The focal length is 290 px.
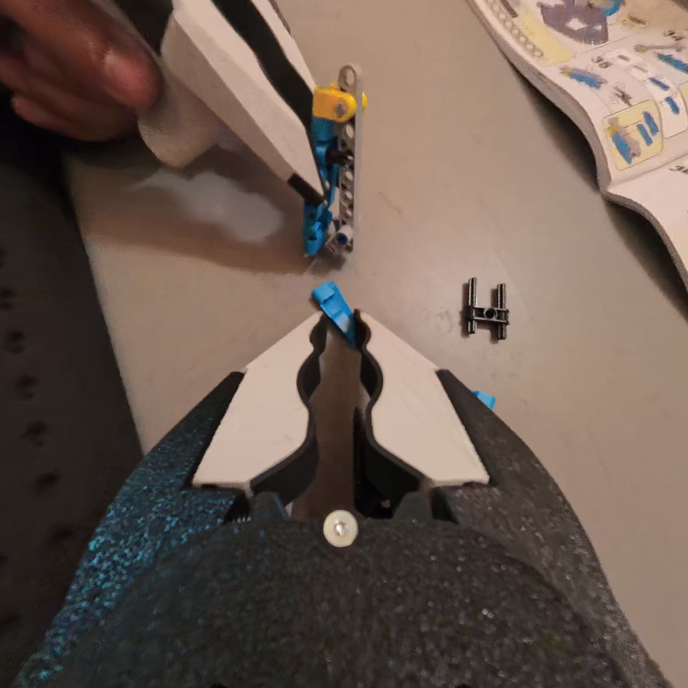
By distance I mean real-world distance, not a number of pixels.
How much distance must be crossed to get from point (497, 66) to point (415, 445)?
0.26m

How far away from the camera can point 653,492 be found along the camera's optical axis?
0.14 metres

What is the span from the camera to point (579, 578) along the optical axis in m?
0.05

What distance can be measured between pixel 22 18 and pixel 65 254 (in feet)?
0.29

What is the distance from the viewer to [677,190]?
16.6 centimetres

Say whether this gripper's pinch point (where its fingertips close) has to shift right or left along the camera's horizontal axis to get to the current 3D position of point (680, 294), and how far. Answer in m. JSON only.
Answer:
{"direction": "right", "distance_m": 0.195}

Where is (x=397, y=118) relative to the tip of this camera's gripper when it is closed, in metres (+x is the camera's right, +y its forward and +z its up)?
(0.035, 0.030, 0.128)

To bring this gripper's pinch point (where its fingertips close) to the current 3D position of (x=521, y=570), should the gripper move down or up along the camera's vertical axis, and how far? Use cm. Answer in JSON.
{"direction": "down", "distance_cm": 5.1}

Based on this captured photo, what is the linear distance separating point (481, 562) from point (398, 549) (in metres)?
0.01

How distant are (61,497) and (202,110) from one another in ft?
0.53

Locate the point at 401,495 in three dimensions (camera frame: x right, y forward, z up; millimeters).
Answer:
(14, 70, -36)

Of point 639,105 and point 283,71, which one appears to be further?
point 639,105

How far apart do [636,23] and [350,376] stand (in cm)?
30.8

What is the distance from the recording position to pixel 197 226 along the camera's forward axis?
0.16 metres

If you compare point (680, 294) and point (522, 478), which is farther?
point (680, 294)

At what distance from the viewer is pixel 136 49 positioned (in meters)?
0.10

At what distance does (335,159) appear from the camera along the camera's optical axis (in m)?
0.12

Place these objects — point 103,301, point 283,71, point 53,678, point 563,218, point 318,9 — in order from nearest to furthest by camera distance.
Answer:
point 53,678 < point 283,71 < point 103,301 < point 563,218 < point 318,9

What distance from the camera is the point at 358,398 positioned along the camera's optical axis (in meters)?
0.15

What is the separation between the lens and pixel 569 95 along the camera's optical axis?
6.81 inches

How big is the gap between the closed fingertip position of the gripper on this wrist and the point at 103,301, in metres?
0.13

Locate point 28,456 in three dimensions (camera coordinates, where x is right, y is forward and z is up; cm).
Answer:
(-13.0, 11.9, -4.6)

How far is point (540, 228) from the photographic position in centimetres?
17.1

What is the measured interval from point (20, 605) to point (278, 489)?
130mm

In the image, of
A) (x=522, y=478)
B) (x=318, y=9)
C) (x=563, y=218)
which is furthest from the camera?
(x=318, y=9)

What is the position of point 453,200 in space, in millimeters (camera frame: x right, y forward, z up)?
(66, 173, 86)

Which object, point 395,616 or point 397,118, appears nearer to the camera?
point 395,616
